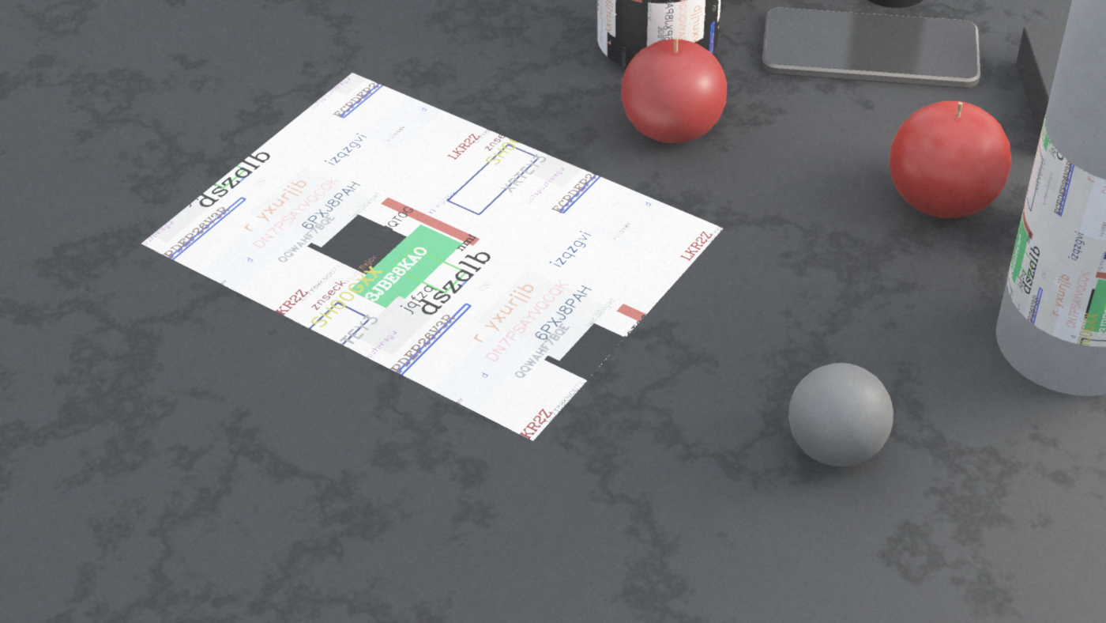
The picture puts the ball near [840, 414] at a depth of 0.903 metres.
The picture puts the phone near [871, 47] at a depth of 1.199 metres.
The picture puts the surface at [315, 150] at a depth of 1.141 metres.
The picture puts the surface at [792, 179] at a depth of 1.113 metres.
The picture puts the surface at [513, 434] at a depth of 0.962 metres.
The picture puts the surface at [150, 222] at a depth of 1.093 metres.
